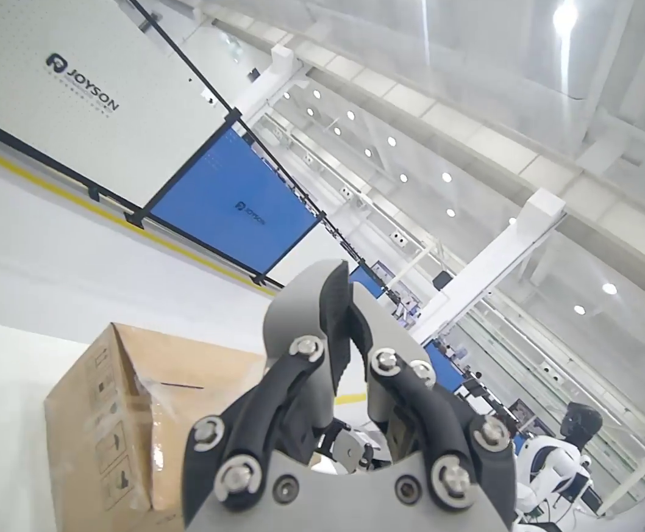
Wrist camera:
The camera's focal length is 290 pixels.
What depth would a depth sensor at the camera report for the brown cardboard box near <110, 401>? 0.32 m
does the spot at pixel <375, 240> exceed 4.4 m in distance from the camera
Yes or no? yes
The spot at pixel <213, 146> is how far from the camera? 2.34 m
